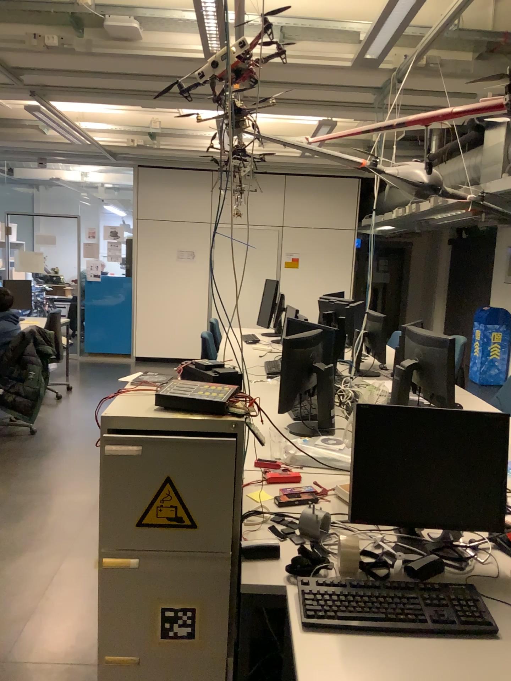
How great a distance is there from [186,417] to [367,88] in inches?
127

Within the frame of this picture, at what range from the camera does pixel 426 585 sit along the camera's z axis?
143 centimetres

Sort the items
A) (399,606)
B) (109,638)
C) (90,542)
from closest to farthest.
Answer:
(399,606)
(109,638)
(90,542)

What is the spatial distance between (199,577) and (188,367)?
0.71 meters

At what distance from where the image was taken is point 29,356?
185 inches

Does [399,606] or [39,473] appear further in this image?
[39,473]

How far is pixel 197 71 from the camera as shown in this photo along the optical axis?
12.6 ft

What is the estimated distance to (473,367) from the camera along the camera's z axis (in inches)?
157

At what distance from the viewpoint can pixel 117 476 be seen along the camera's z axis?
5.20 feet

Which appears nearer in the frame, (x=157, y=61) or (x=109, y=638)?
(x=109, y=638)

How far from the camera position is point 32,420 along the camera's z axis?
15.7 feet

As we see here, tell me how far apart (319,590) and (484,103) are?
1.47 metres

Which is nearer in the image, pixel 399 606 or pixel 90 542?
pixel 399 606

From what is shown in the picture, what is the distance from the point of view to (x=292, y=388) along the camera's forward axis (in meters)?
2.74

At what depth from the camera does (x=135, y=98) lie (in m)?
4.28

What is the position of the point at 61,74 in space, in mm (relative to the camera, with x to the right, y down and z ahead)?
(-1388, -1858, 4062)

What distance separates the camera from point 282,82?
401 centimetres

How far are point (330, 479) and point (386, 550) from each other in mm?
548

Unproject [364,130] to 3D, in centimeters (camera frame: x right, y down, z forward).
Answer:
(37, -69, 192)

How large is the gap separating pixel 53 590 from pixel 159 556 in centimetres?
131

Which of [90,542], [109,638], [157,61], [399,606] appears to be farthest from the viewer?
[157,61]

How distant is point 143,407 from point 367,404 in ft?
2.31

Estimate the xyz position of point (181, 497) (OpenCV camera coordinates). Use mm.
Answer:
(-206, 462, 1588)
